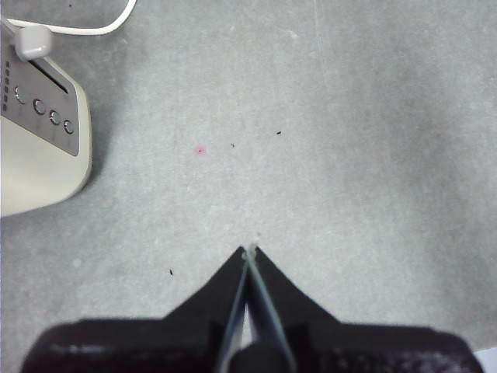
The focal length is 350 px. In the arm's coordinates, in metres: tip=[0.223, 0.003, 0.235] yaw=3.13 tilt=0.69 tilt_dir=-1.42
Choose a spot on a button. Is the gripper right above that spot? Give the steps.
Button: pixel (39, 105)
Spot straight below the gripper: (282, 280)
Offset right in the image ~ -0.198 m
Offset up in the image ~ 0.138 m
Image right, in the arm's axes = (cos(yaw), sin(yaw)) = (cos(3.13), sin(3.13)) = (-1.000, 0.012)
Image up, in the arm's axes = (-sin(yaw), cos(yaw)) = (-0.012, -1.000)
Move = offset right * image right + offset up * image up = -0.198 * (-1.000, 0.012) + 0.138 * (-0.012, -1.000) = (0.196, -0.140) m
Goal = tip + move = (0.223, 0.003) + (0.196, -0.140) = (0.419, -0.137) m
Distance to move = sqrt(0.196**2 + (-0.140)**2) = 0.241 m
Lined up (within 0.02 m)? 0.241 >= 0.02, so no
